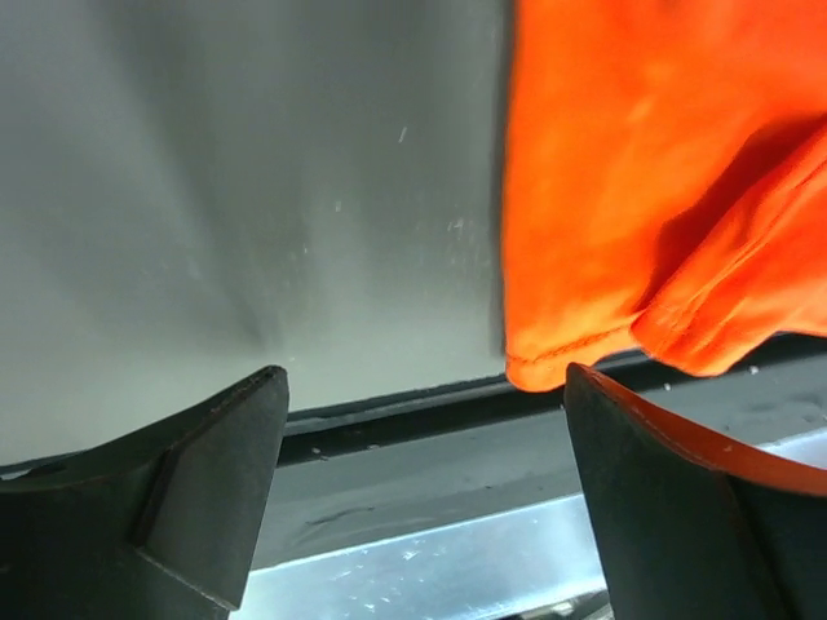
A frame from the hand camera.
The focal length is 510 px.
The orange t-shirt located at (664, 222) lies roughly 8.1 centimeters from the fingertips.
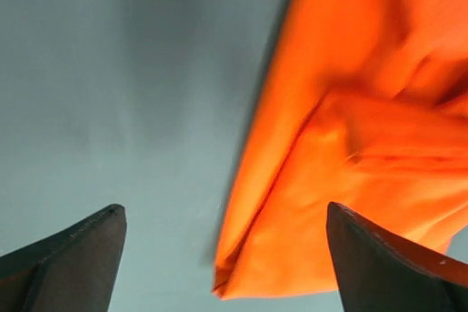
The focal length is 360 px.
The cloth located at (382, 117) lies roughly 8.2 centimeters from the fingertips.
